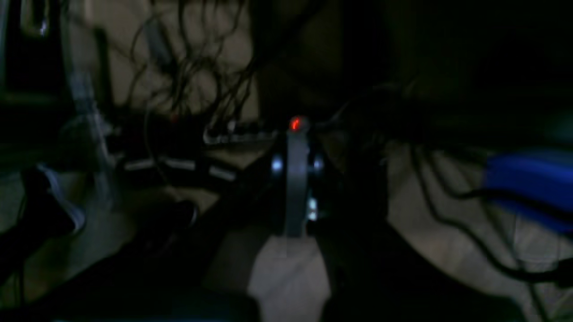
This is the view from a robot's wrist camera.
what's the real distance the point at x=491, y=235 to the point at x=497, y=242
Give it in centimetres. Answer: Around 1.1cm
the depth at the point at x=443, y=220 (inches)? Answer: Around 11.1in
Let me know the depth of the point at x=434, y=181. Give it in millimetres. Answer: Around 271mm
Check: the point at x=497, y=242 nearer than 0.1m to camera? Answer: No
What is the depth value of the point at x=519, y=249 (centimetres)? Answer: Around 28.1cm
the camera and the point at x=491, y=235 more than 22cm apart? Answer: Yes
